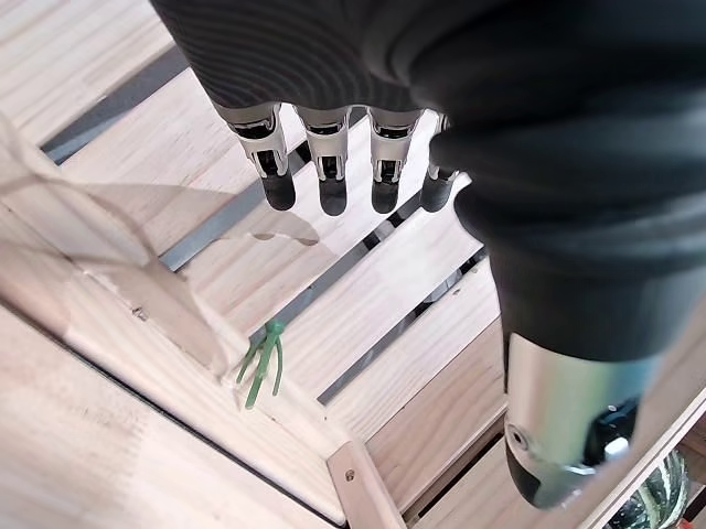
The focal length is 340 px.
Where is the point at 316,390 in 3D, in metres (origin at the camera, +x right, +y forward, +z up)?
(-0.032, 0.258, -0.078)

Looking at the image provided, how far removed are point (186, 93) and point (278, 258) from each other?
98mm

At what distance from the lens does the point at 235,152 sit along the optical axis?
0.632 ft

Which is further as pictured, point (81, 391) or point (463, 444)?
point (463, 444)

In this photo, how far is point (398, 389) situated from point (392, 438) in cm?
3.7

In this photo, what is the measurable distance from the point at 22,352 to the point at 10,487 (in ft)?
0.12

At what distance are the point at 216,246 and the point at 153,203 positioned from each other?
38 mm

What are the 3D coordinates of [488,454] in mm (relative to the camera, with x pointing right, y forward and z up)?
(86, 231, -112)

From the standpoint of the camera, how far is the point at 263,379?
219 mm

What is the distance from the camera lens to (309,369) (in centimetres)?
25.0

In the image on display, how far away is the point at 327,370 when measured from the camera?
10.11 inches

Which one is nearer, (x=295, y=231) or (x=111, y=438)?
(x=111, y=438)

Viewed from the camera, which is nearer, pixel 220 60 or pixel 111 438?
pixel 220 60

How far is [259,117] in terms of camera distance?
117 millimetres

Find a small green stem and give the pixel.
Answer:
(263, 358)

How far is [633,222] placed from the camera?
43mm

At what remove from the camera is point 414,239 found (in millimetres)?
246

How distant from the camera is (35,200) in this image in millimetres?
146
